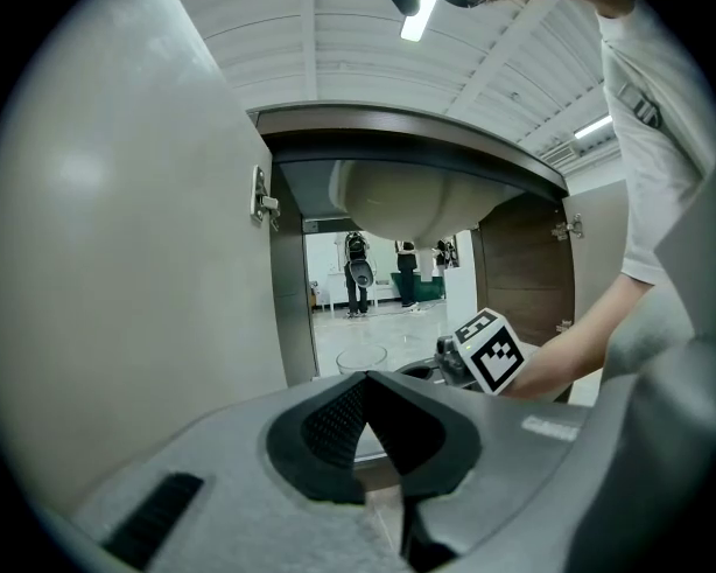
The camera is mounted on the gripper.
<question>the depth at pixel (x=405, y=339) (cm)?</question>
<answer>145.5 centimetres</answer>
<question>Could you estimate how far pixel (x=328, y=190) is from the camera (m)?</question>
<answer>0.433 metres</answer>
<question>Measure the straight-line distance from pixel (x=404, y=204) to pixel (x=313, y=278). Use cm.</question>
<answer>387.2 centimetres</answer>
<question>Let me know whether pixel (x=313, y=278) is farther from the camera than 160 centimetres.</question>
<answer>Yes</answer>
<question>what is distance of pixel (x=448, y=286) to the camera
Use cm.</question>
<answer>183.6 centimetres</answer>
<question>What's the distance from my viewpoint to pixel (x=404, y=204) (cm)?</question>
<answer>36.0 centimetres</answer>
